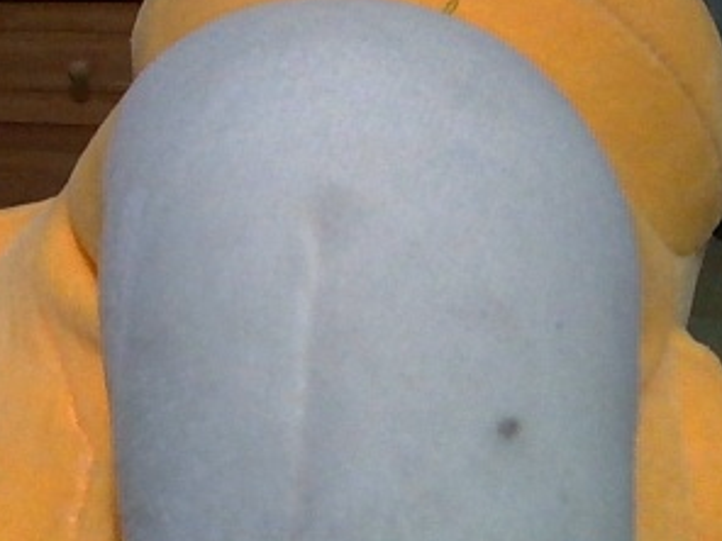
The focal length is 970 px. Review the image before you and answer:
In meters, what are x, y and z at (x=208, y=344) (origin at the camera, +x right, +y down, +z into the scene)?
(-0.011, 0.005, 0.068)

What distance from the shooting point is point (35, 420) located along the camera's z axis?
10.1cm

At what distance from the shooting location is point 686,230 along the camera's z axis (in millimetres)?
123

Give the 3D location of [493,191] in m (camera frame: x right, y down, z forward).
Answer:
(0.009, -0.006, 0.071)

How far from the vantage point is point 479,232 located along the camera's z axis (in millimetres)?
70

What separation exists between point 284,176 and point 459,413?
2.0cm

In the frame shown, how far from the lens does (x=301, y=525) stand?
6.4 centimetres

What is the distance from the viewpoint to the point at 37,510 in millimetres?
96

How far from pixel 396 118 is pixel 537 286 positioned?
0.051 feet

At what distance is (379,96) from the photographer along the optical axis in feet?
0.236

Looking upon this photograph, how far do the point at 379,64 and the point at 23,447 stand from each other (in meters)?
0.056

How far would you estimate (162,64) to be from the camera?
8.4cm

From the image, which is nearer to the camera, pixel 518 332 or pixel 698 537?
pixel 518 332

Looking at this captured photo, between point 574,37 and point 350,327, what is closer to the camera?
point 350,327

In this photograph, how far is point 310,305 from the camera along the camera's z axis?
0.215 feet

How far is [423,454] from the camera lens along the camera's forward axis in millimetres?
65

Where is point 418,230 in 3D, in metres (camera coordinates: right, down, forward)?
(0.004, -0.003, 0.068)
